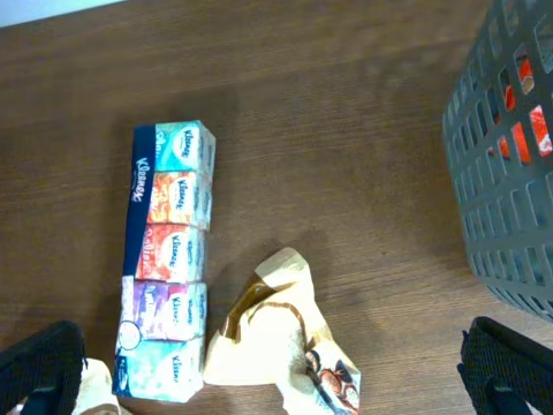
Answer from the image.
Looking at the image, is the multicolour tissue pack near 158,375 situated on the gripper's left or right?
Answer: left
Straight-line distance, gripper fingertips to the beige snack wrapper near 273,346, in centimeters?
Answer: 27.5 cm
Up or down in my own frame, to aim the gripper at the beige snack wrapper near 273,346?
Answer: down
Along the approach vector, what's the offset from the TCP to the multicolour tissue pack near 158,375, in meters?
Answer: 0.166 m
